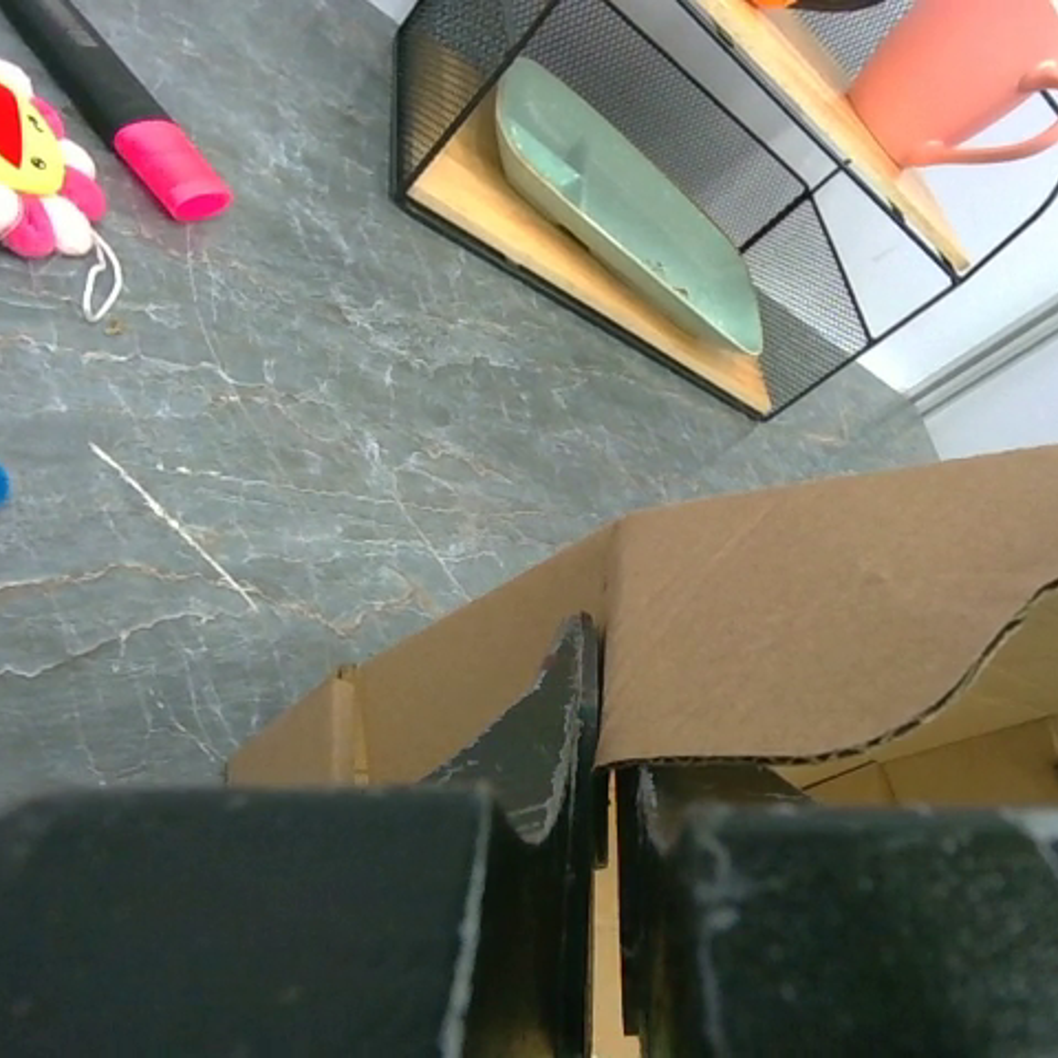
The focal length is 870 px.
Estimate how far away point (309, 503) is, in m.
0.297
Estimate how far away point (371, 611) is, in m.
0.294
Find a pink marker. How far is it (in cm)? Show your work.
Location: (91, 76)
Edge pixels: (88, 123), (138, 80)
Size in the image = sqrt((138 - 88)^2 + (123 - 80)^2) = 66 px
True size ≈ 2.5 cm
Depth = focal length * true size / size in the image = 870 * 2.5 / 66 = 33.0 cm
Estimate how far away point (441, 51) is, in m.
0.436
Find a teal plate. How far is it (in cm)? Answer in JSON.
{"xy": [567, 159], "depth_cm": 52.0}
